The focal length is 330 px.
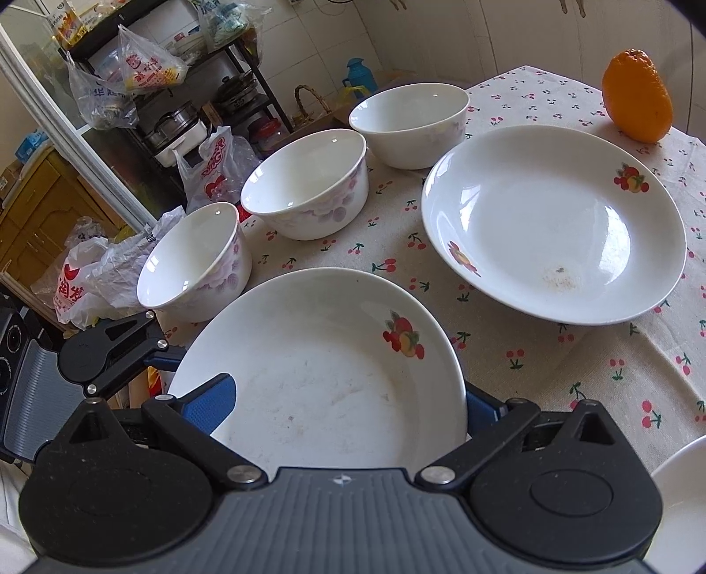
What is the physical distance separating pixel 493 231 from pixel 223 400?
0.194 m

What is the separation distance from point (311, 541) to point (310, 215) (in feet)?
0.687

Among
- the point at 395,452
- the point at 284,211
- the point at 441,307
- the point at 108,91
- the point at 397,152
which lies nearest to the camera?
the point at 395,452

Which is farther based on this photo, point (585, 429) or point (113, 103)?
point (113, 103)

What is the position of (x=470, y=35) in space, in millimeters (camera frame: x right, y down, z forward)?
(485, -1014, 865)

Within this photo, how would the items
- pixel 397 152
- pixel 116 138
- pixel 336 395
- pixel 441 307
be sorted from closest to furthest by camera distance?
1. pixel 336 395
2. pixel 441 307
3. pixel 397 152
4. pixel 116 138

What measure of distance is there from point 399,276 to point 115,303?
81.6 centimetres

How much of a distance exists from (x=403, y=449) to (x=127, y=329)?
0.204 meters

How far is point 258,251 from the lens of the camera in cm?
29.4

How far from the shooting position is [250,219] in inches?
13.07

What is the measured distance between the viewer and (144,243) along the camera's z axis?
0.705 metres

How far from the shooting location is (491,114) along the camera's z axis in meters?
0.286

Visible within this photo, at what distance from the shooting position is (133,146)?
1078mm

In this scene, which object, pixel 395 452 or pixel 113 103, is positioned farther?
pixel 113 103

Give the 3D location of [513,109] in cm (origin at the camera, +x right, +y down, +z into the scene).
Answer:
(18.6, -21.1, 27.7)

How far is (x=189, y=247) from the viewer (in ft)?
0.934

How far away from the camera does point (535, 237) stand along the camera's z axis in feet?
0.625

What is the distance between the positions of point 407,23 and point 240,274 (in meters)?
1.548

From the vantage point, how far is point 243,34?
903 mm

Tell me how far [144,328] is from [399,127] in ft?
0.959

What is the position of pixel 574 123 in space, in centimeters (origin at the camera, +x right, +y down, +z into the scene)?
(23.7, -18.4, 23.6)

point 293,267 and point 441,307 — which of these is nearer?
point 441,307

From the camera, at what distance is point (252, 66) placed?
1.029m
